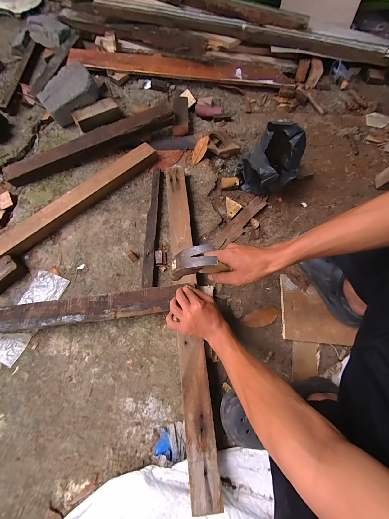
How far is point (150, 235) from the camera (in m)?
0.602
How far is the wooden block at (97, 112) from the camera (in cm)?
74.8
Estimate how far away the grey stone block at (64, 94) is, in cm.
73.8
